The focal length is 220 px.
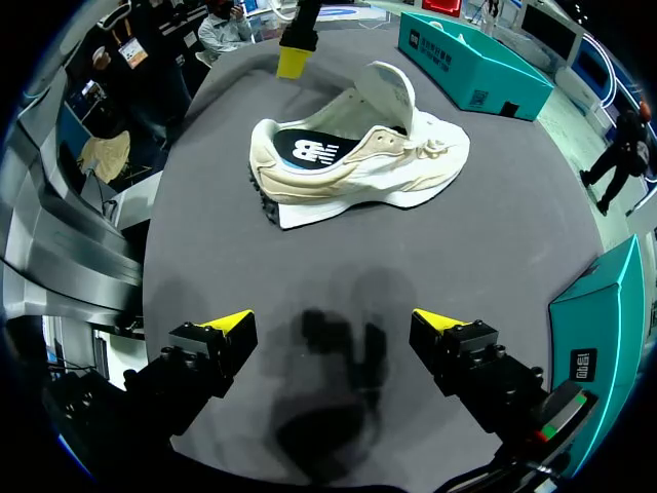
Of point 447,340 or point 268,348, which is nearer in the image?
point 447,340

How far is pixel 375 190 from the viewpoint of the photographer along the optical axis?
0.224m

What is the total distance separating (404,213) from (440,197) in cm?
6.1

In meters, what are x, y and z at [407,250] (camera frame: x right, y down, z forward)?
(0.087, 0.017, 0.245)

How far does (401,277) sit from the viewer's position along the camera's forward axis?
0.765 ft

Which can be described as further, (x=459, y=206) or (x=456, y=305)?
(x=459, y=206)

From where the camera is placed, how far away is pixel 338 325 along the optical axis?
21.9 cm

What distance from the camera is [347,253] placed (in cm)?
24.8

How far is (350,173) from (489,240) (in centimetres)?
21.1

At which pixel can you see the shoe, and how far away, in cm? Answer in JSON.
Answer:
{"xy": [359, 158], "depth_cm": 18.1}

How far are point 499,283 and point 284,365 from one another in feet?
0.922

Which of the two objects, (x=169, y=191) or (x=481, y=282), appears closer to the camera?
(x=481, y=282)

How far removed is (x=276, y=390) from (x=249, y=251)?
171 millimetres

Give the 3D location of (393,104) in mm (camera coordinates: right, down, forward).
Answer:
(66, -142, 198)

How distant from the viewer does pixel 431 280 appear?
229mm

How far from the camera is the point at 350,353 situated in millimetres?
206

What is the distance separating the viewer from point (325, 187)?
0.202 m

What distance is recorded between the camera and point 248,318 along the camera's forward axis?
0.100 m
